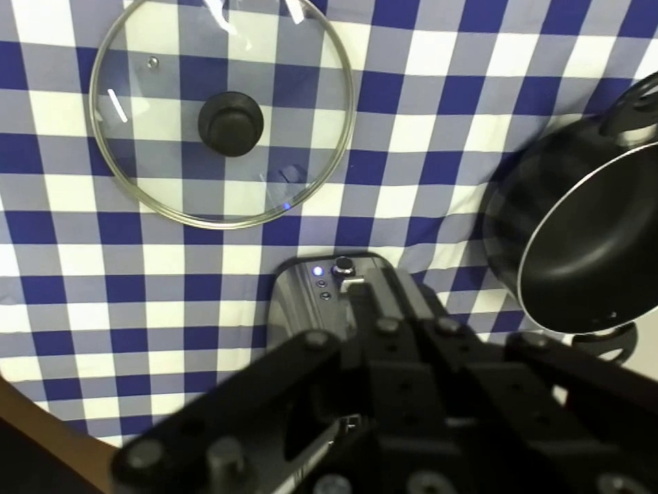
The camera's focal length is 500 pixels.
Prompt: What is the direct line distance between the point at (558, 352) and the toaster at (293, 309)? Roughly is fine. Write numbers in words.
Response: forty-four centimetres

